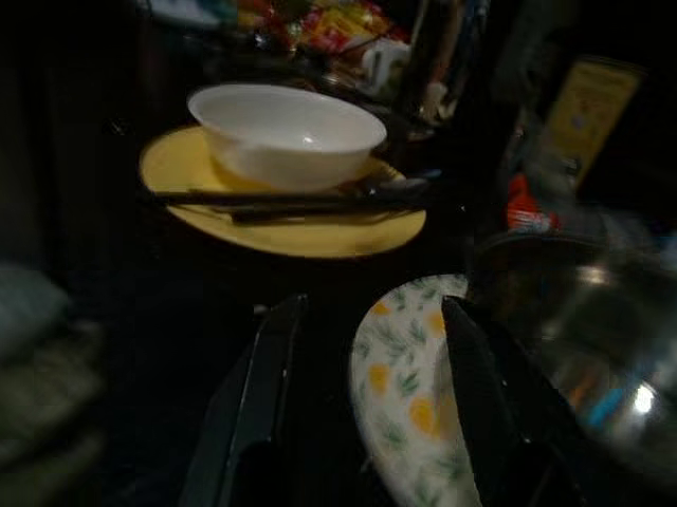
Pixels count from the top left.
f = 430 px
Point column 142, row 343 or point column 188, row 273, which one's closer?
Answer: Point column 142, row 343.
Quick sanity check: the patterned plate near column 407, row 395 more than 0.1m out from the camera? Don't guess: give not visible if it isn't shown.
Answer: Yes.
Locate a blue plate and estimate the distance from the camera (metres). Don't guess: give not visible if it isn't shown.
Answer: not visible
